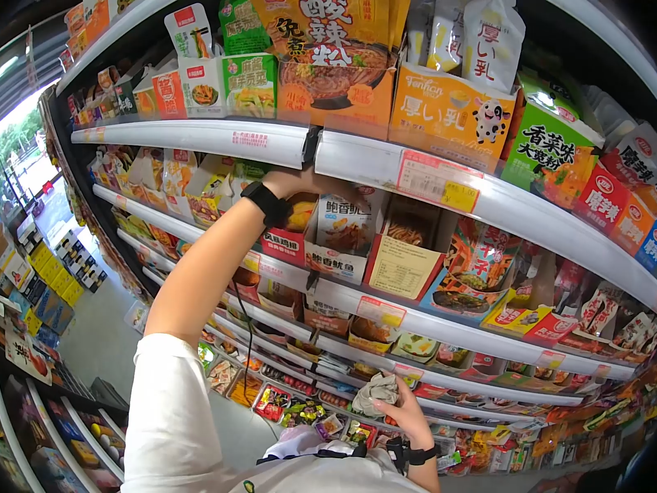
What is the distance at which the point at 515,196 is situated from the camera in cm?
16.9

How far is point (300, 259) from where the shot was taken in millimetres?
377

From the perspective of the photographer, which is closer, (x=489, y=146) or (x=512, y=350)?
(x=489, y=146)

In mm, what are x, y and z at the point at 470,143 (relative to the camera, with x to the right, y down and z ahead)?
(117, -84, 171)

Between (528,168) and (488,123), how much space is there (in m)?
0.054

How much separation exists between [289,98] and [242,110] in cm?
6.7

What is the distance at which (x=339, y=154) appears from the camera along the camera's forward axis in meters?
0.211

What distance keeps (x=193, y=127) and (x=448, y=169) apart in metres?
0.290

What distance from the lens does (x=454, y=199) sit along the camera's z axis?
19.0cm

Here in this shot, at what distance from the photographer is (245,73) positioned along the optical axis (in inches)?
7.99

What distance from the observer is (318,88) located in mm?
184

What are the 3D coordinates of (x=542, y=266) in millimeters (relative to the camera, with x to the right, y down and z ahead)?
(337, 31, 288)

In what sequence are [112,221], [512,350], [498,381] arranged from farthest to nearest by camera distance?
[112,221]
[498,381]
[512,350]

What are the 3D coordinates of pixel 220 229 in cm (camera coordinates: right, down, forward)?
(-11.3, -1.8, 24.8)

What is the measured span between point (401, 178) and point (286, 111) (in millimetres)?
128

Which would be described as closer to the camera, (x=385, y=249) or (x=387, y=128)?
(x=387, y=128)

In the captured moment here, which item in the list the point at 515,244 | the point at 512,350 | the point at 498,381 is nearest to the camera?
the point at 515,244

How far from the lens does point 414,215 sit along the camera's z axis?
410 mm

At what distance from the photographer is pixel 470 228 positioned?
287mm

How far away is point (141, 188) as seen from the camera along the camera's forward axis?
1.467 ft

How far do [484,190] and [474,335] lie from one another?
0.251 metres

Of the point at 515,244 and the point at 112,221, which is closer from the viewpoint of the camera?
the point at 515,244

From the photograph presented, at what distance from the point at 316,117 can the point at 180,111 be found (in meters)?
0.201
